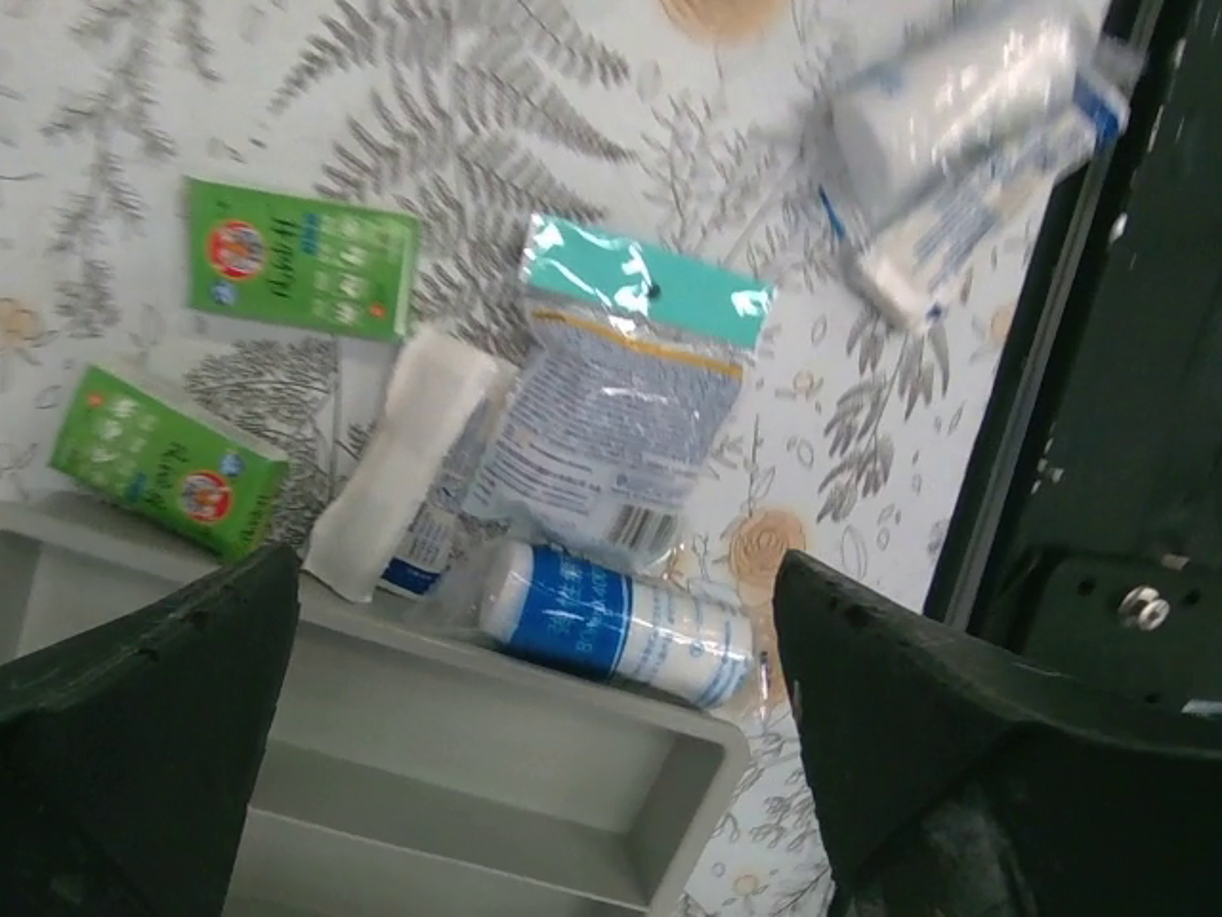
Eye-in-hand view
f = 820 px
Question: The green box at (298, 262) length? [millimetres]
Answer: It comes to about 59 mm.

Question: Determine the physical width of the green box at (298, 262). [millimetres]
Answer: 33 mm or so.

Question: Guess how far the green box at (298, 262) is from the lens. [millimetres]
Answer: Maybe 219 mm.

